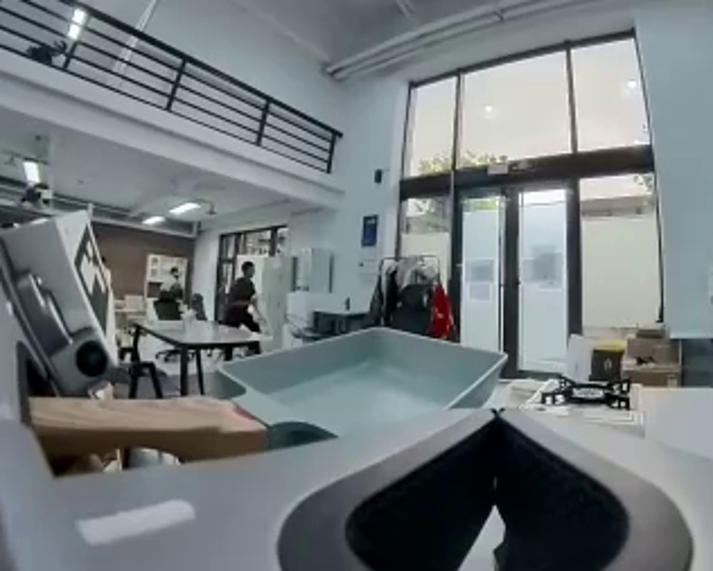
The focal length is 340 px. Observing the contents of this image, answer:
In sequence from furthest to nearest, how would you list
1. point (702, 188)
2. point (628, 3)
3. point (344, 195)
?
point (344, 195) → point (628, 3) → point (702, 188)

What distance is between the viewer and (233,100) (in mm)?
4078

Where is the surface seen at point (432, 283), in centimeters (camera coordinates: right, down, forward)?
(81.8, -1.7, 375.4)

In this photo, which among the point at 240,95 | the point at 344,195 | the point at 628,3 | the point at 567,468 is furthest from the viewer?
the point at 344,195

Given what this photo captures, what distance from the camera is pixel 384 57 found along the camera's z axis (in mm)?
4398

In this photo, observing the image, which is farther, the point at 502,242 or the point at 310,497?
the point at 502,242

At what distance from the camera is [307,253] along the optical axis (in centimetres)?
514.1

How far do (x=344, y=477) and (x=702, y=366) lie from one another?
3281mm

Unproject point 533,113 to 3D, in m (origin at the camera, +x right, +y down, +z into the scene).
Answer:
(1.994, -2.078, 3.357)

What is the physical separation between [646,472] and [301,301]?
490.5 centimetres

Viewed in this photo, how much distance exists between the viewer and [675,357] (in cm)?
190.5

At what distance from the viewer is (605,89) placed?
2707mm

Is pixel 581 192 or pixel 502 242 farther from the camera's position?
pixel 502 242

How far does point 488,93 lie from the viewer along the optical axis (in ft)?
12.513

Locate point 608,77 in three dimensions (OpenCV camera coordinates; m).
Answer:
(2.680, -2.401, 2.682)

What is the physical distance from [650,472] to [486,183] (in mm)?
4179

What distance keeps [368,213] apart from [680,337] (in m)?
3.926

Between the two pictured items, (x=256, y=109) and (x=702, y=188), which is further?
(x=256, y=109)

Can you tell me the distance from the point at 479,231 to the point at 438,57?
2.611 meters

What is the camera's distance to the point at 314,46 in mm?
4500

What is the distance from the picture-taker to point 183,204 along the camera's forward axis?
541.4 centimetres

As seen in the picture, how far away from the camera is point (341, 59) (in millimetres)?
4834
